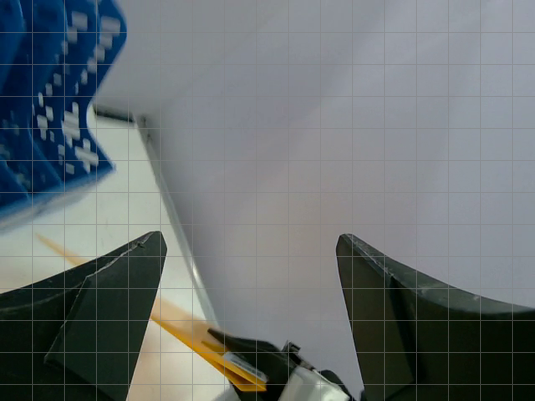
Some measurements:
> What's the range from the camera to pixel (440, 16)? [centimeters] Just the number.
55.6
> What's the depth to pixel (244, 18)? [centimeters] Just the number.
69.1
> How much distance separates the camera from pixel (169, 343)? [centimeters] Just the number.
64.6
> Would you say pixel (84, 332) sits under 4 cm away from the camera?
Nope
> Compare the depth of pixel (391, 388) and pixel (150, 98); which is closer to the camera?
pixel (391, 388)
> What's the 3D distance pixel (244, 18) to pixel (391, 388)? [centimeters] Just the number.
75.2
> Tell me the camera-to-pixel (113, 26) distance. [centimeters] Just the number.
45.7
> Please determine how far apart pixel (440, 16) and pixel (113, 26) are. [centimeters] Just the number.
52.9
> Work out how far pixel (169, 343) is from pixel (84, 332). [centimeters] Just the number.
62.6
